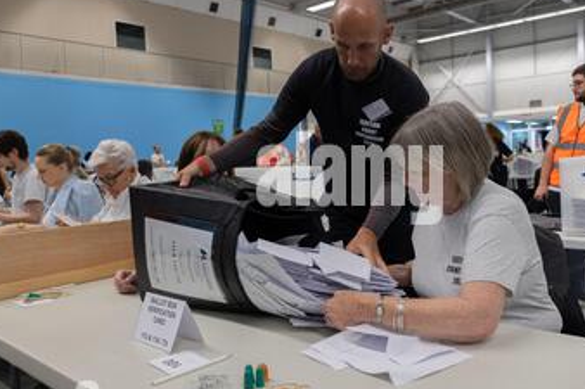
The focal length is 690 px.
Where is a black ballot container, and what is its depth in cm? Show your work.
Location: (208, 237)
Endpoints: (134, 255), (322, 211)
Span in the image = sqrt((322 - 134)**2 + (255 - 211)**2) = 193 px
True span ~ 47.3 cm
Depth = focal length * true span / span in the image = 690 * 47.3 / 193 = 169.1 cm
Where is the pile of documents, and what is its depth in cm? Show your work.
Location: (385, 353)
Endpoints: (303, 351), (469, 357)
Span in the image = sqrt((469 - 303)**2 + (357 - 351)**2) = 166 px
True span ~ 34.9 cm
Depth = focal length * true span / span in the image = 690 * 34.9 / 166 = 145.1 cm
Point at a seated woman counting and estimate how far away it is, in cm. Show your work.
Location: (459, 244)
Endpoints: (456, 341), (462, 106)
Span in the image = sqrt((462 - 456)**2 + (341 - 106)**2) = 235 px
True span ~ 58.6 cm
Depth = focal length * true span / span in the image = 690 * 58.6 / 235 = 172.1 cm
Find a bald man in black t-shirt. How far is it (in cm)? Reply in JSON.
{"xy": [343, 118], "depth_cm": 245.5}
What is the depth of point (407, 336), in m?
1.524
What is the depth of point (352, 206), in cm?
247.1
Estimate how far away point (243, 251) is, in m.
1.589
